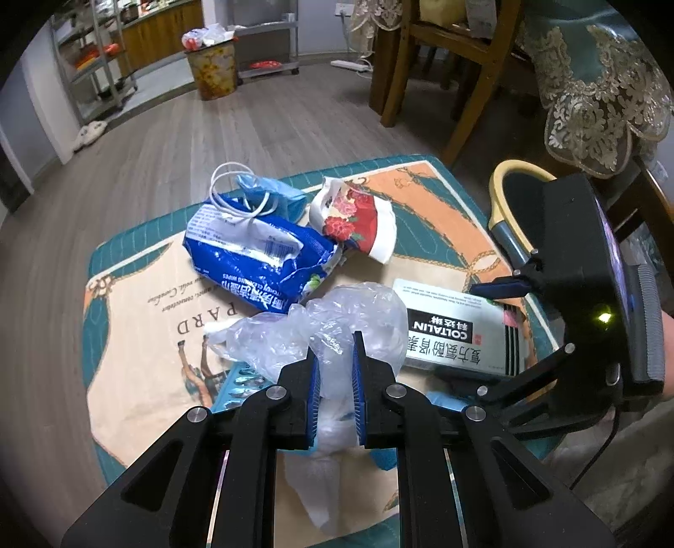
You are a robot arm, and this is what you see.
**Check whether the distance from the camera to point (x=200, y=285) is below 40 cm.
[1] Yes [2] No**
1

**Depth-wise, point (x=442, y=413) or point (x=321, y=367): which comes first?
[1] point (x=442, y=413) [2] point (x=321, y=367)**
1

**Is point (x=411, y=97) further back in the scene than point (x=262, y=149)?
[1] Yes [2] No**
1

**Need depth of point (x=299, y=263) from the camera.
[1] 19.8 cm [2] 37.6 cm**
1

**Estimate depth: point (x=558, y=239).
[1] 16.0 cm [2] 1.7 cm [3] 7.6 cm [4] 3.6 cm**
3

